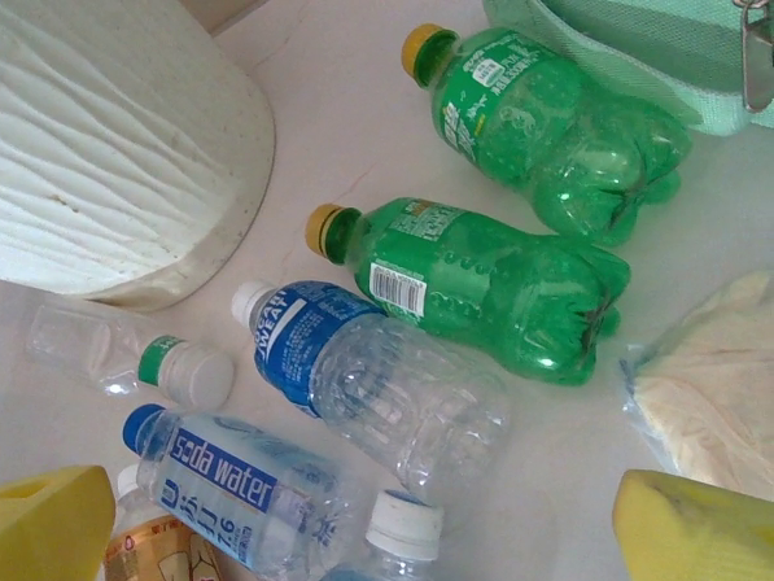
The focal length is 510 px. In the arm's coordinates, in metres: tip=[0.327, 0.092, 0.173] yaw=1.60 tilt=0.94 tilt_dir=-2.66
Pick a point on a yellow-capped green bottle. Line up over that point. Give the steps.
Yellow-capped green bottle: pixel (495, 288)
Where the gripper would land: (544, 494)
Gap right in the image ≈ 0.000 m
Gap up in the image ≈ 0.078 m
Image right, in the arm's axes = (cos(yaw), sin(yaw)) = (cos(1.60), sin(1.60)) = (-0.029, 1.000)
Image up, in the arm's axes = (-sin(yaw), cos(yaw)) = (-1.000, -0.029)
Move = gap right * image right + gap up * image up = 0.000 * (-0.029, 1.000) + 0.078 * (-1.000, -0.029) = (-0.078, -0.002) m
Goal = tip + move = (0.327, 0.092) + (-0.078, -0.002) = (0.249, 0.090) m
Length of the move = sqrt((-0.078)^2 + (-0.002)^2) = 0.078 m
Lined up already (within 0.02 m)? 0.078 >= 0.02, so no
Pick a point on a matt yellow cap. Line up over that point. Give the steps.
Matt yellow cap: pixel (326, 213)
Where the gripper would land: (544, 494)
Gap right in the image ≈ -0.091 m
Gap up in the image ≈ 0.144 m
Image right, in the arm's axes = (cos(yaw), sin(yaw)) = (cos(1.60), sin(1.60)) = (-0.029, 1.000)
Image up, in the arm's axes = (-sin(yaw), cos(yaw)) = (-1.000, -0.029)
Move = gap right * image right + gap up * image up = -0.091 * (-0.029, 1.000) + 0.144 * (-1.000, -0.029) = (-0.141, -0.095) m
Goal = tip + move = (0.327, 0.092) + (-0.141, -0.095) = (0.186, -0.003) m
Length of the move = sqrt((-0.141)^2 + (-0.095)^2) = 0.170 m
Lined up already (within 0.02 m)? 0.170 >= 0.02, so no
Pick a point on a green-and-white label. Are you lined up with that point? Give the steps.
Green-and-white label: pixel (479, 83)
Where the gripper would land: (544, 494)
Gap right in the image ≈ 0.003 m
Gap up in the image ≈ 0.175 m
Image right, in the arm's axes = (cos(yaw), sin(yaw)) = (cos(1.60), sin(1.60)) = (-0.029, 1.000)
Image up, in the arm's axes = (-sin(yaw), cos(yaw)) = (-1.000, -0.029)
Move = gap right * image right + gap up * image up = 0.003 * (-0.029, 1.000) + 0.175 * (-1.000, -0.029) = (-0.175, -0.002) m
Goal = tip + move = (0.327, 0.092) + (-0.175, -0.002) = (0.152, 0.090) m
Length of the move = sqrt((-0.175)^2 + (-0.002)^2) = 0.175 m
Lined up (within 0.02 m)? 0.175 >= 0.02, so no
